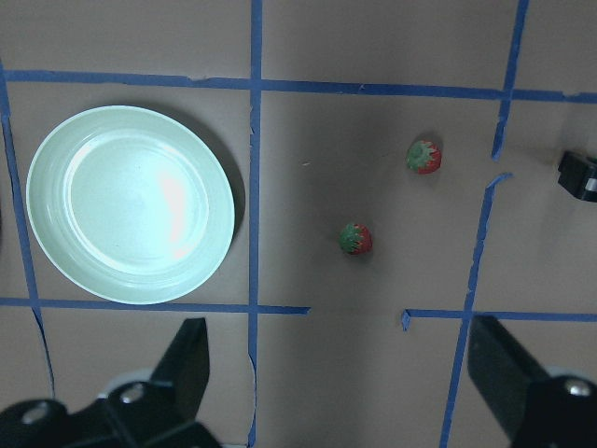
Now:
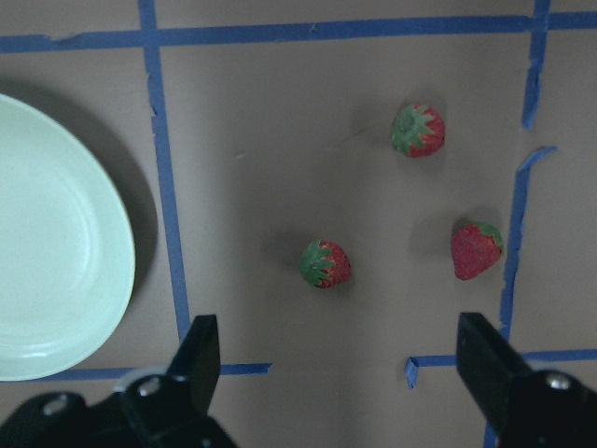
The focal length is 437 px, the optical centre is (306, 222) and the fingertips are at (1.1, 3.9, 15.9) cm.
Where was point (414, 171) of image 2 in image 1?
[420, 182]
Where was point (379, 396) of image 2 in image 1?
[382, 336]
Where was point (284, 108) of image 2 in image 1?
[338, 136]
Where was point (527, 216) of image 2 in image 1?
[490, 217]
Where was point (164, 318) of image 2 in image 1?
[240, 271]
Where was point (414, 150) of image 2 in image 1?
[421, 169]
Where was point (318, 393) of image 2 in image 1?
[340, 331]
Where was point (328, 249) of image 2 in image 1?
[359, 228]
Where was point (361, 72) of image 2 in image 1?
[390, 117]
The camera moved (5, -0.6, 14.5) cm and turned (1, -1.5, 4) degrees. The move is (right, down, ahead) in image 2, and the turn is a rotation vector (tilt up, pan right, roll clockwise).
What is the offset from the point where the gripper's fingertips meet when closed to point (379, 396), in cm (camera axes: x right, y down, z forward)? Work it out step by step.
Same point in image 1: (382, 336)
Lens distortion: small
Without the rotation = (382, 336) rotated by (-1, 1.5, -4) degrees = (402, 339)
Shift in y = 339 − 396 = -57 px
Pixels from centre = 339 − 222 = 117 px
Depth = (focal length × move down − pixels from centre × move ahead) ÷ shift = (437 × (-0.6) − 117 × 14.5) ÷ (-57) = (-262.2 − 1696.5) ÷ (-57) = -1958.7 ÷ (-57) = 34.4 cm
Right of the camera = (x − centre x) × depth ÷ focal length = (379 − 306) × 34.4 ÷ 437 = 5.7 cm
Down from the camera = (y − centre y) × depth ÷ focal length = (396 − 222) × 34.4 ÷ 437 = 13.7 cm
Offset = (right, down, depth) − fingertips = (5.7, 13.7, 34.4) − (1.1, 3.9, 15.9) = (4.6, 9.8, 18.5) cm
Between the fingers? no
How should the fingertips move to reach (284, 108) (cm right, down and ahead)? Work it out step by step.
Same point in image 1: (338, 136)
Lens distortion: small
Without the rotation = (338, 136) rotated by (-1, 1.5, -4) degrees = (344, 141)
Shift in x = 344 − 284 = 60 px
Pixels from centre = 344 − 306 = 38 px
Depth = (focal length × move right − pixels from centre × move ahead) ÷ shift = (437 × 5 − 38 × 14.5) ÷ 60 = (2185 − 551) ÷ 60 = 1634 ÷ 60 = 27.2 cm
Right of the camera = (x − centre x) × depth ÷ focal length = (284 − 306) × 27.2 ÷ 437 = -1.4 cm
Down from the camera = (y − centre y) × depth ÷ focal length = (108 − 222) × 27.2 ÷ 437 = -7.1 cm
Offset = (right, down, depth) − fingertips = (-1.4, -7.1, 27.2) − (1.1, 3.9, 15.9) = (-2.5, -11.0, 11.3) cm
Between the fingers? no
